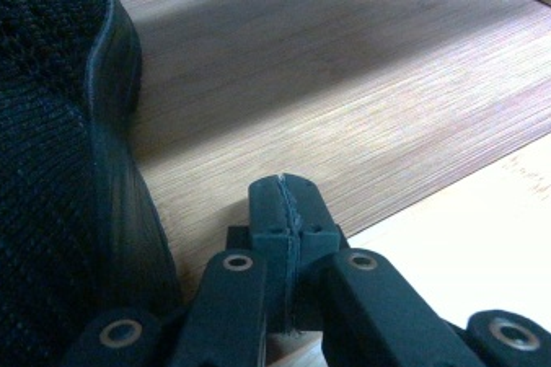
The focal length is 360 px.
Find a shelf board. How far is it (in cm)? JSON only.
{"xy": [356, 105], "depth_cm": 14.1}
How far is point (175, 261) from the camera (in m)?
0.104
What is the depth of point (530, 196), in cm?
11.5
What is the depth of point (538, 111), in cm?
13.3
